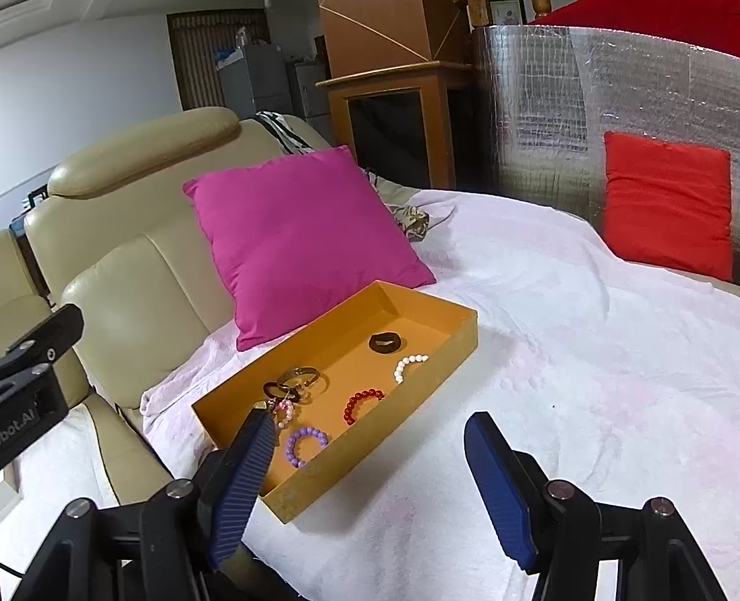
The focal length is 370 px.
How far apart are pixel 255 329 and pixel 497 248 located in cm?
50.7

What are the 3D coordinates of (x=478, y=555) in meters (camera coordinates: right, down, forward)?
(0.102, 0.235, 0.274)

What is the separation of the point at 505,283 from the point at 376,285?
26.4 cm

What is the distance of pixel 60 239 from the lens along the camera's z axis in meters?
0.571

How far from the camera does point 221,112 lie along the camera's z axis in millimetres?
828

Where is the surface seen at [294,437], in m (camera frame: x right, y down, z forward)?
(-0.092, 0.167, 0.428)

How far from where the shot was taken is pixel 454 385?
0.467 m

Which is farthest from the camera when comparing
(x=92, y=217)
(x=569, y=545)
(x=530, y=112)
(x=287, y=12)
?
(x=287, y=12)

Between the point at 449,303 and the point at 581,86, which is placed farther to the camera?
the point at 581,86

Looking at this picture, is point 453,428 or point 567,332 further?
point 567,332

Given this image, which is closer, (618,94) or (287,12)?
(618,94)

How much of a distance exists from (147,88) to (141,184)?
12.571ft

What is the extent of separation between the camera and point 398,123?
41.17 inches

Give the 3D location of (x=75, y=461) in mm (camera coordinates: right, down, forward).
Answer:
(-469, 249, 411)

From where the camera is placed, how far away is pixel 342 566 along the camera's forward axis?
0.995 ft

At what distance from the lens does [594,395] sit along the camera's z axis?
0.404m

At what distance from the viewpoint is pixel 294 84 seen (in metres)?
4.165

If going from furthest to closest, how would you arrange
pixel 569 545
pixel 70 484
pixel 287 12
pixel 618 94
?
pixel 287 12
pixel 618 94
pixel 70 484
pixel 569 545

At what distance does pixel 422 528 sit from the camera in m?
0.312

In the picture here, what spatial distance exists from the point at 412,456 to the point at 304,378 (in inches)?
8.25

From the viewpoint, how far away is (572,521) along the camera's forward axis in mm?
62

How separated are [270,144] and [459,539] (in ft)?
3.344

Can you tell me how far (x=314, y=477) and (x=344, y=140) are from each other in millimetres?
1107
